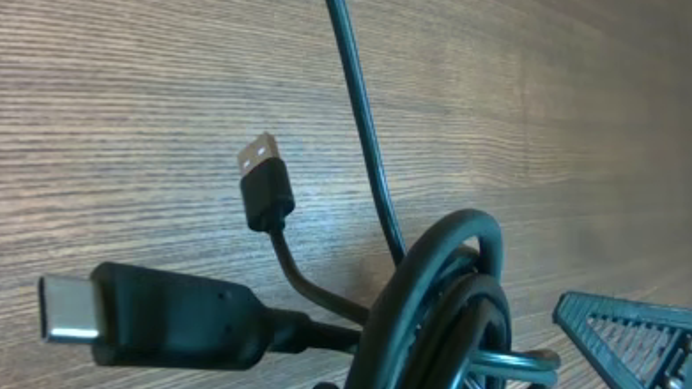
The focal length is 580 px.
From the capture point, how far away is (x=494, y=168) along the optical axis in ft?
1.286

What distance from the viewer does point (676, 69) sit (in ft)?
2.205

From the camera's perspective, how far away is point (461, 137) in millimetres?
367

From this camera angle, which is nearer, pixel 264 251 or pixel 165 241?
pixel 165 241

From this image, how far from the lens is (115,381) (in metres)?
0.212

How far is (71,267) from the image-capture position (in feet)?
0.673

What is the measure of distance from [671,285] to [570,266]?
0.240 metres

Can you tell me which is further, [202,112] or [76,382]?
[202,112]

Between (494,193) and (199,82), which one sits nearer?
(199,82)

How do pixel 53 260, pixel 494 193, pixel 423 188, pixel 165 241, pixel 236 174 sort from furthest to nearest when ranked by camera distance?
pixel 494 193
pixel 423 188
pixel 236 174
pixel 165 241
pixel 53 260

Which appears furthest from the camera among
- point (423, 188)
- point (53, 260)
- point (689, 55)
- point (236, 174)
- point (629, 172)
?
point (689, 55)

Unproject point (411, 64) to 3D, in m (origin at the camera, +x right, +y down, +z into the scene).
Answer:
(0.039, -0.076, 0.339)

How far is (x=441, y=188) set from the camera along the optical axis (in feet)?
1.150

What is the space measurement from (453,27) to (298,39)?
132mm

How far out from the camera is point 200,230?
24.0 centimetres

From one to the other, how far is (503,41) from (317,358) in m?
0.263

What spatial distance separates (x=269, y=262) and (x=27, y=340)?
10.1 centimetres

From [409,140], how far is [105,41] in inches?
6.81

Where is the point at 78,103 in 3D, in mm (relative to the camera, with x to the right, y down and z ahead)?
(-97, -33, 211)

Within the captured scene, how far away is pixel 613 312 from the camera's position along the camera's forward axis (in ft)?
0.908

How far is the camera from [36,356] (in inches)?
7.67

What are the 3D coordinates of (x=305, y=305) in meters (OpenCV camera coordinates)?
(-0.019, 0.053, 0.274)

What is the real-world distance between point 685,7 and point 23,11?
0.763 meters
